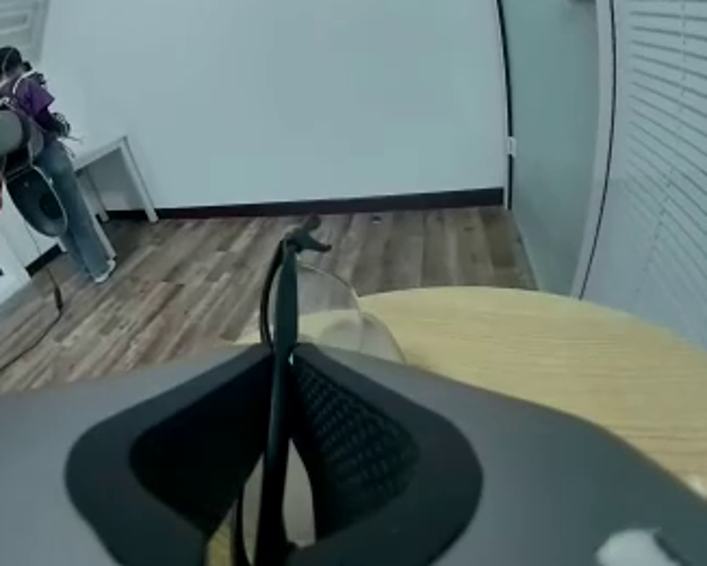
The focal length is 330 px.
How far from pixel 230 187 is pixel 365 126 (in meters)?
0.959

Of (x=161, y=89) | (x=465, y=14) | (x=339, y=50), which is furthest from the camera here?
(x=161, y=89)

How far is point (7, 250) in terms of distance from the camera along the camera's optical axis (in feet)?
5.224

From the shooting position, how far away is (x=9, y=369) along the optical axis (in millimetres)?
1147

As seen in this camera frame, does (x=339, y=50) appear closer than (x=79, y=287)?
Yes

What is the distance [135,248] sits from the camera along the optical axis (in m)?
1.914

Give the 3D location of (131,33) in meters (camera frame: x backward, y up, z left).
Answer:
(-1.234, 1.401, 1.274)

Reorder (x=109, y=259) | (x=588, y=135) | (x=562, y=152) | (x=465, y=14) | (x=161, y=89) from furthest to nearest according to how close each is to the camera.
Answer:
(x=109, y=259), (x=161, y=89), (x=465, y=14), (x=562, y=152), (x=588, y=135)

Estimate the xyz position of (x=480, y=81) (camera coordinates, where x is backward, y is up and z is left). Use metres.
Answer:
(-1.245, 0.839, -0.599)

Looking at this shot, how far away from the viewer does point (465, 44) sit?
1.141 m

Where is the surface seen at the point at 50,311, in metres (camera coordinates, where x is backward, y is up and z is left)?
(-1.488, -0.293, 1.746)

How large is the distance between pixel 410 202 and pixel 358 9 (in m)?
1.004

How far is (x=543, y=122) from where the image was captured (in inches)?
36.05

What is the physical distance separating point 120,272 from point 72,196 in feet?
1.820

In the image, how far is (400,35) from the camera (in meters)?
1.155

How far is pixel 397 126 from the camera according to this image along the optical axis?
146.4 cm

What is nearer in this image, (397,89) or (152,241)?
(397,89)

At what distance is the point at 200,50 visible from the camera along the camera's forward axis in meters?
1.294

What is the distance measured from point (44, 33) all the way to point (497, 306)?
3.060 meters

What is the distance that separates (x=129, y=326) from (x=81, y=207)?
2.663 feet

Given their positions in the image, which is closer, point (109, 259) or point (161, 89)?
point (161, 89)

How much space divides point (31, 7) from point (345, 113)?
8.352 feet

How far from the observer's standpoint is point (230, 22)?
3.858ft
